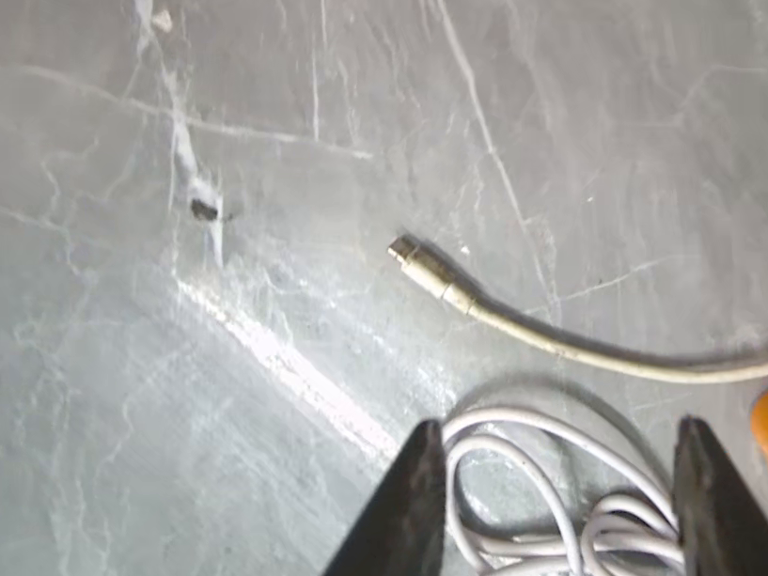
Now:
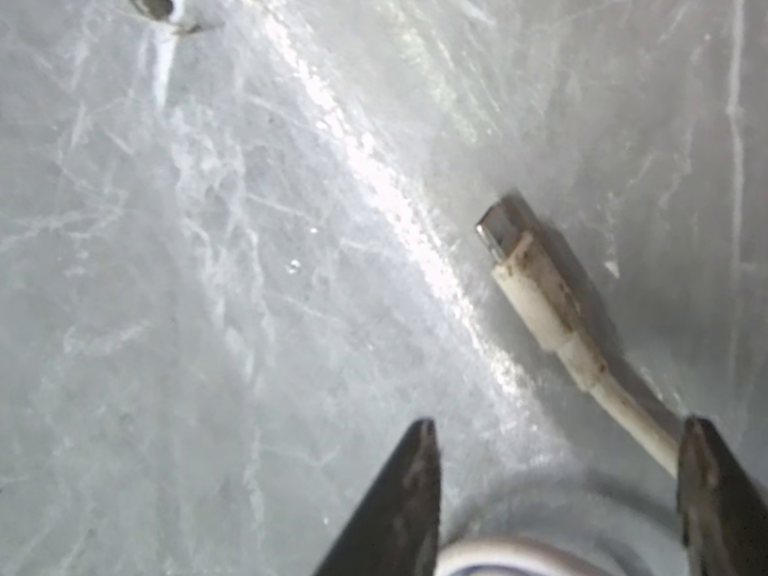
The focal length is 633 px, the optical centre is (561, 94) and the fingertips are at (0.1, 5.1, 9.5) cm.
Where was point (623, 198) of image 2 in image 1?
[457, 213]
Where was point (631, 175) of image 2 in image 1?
[457, 200]
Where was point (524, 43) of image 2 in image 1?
[387, 159]
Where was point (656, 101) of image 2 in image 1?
[456, 161]
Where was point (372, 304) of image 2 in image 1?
[352, 326]
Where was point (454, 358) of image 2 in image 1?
[403, 339]
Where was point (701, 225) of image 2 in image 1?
[498, 210]
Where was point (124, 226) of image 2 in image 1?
[214, 338]
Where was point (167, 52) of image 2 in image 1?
[218, 235]
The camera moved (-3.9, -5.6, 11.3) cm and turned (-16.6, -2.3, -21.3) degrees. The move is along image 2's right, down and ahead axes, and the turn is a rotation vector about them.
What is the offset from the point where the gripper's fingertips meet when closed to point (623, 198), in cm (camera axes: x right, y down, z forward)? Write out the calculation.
In image 1: (457, 213)
Lens distortion: small
Corrected for the turn = (457, 213) rotated by (16.6, 2.3, 21.3) degrees = (481, -9)
Disparity in y = -9 - 198 = -207 px
Pixels from centre = -9 - 94 = -103 px
Depth = (focal length · move down - pixels from centre · move ahead) / disparity = (633 · (-5.6) - (-103) · 11.3) / (-207) = (-3544.8 - (-1163.9)) / (-207) = -2380.9 / (-207) = 11.5 cm
Right of the camera = (x - centre x) · depth / focal length = (623 - 561) · 11.5 / 633 = 1.1 cm
Down from the camera = (y - centre y) · depth / focal length = (198 - 94) · 11.5 / 633 = 1.9 cm
Offset = (right, down, depth) - fingertips = (1.1, 1.9, 11.5) - (0.1, 5.1, 9.5) = (1.0, -3.2, 2.0) cm
Is that point where the fingertips would close? no
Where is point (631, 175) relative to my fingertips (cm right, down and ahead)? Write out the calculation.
In image 1: (457, 200)
Lens distortion: small
Corrected for the turn = (457, 200) rotated by (16.6, 2.3, 21.3) degrees = (485, -21)
Disparity in y = -21 - 175 = -196 px
Pixels from centre = -21 - 94 = -115 px
Depth = (focal length · move down - pixels from centre · move ahead) / disparity = (633 · (-5.6) - (-115) · 11.3) / (-196) = (-3544.8 - (-1299.5)) / (-196) = -2245.3 / (-196) = 11.5 cm
Right of the camera = (x - centre x) · depth / focal length = (631 - 561) · 11.5 / 633 = 1.3 cm
Down from the camera = (y - centre y) · depth / focal length = (175 - 94) · 11.5 / 633 = 1.5 cm
Offset = (right, down, depth) - fingertips = (1.3, 1.5, 11.5) - (0.1, 5.1, 9.5) = (1.2, -3.6, 2.0) cm
Is that point where the fingertips would close? no
